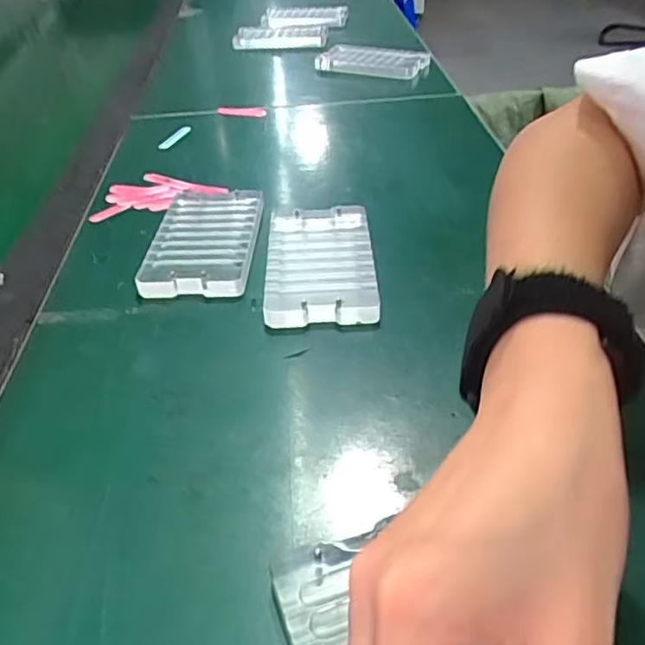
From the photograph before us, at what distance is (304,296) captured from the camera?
0.366m

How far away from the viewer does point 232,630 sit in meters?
0.227

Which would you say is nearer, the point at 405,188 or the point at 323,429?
the point at 323,429

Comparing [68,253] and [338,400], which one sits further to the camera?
[68,253]

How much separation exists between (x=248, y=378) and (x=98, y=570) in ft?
0.383

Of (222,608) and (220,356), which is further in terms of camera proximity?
(220,356)

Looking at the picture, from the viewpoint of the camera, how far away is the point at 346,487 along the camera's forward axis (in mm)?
272

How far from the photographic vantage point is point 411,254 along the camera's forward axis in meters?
0.404

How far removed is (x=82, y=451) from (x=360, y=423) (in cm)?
13.2

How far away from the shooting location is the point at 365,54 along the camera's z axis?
0.666m

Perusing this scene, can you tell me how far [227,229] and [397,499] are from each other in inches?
9.40

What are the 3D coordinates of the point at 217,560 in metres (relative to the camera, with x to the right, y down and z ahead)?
(-0.042, 0.095, 0.249)

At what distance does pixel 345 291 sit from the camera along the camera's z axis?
14.57 inches

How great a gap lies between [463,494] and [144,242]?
348 mm

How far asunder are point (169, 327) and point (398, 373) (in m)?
0.138

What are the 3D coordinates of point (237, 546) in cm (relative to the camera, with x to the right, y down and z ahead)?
(-3.5, 9.1, 25.3)

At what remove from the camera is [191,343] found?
353 millimetres

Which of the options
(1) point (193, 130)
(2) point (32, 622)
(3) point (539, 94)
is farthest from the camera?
(3) point (539, 94)

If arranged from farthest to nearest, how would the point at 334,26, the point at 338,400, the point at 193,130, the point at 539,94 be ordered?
the point at 539,94 > the point at 334,26 > the point at 193,130 > the point at 338,400

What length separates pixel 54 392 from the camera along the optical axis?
12.92 inches

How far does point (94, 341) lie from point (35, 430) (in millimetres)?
70

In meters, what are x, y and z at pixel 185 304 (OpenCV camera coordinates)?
(-0.085, -0.011, 0.386)

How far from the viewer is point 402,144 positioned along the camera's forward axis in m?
0.524
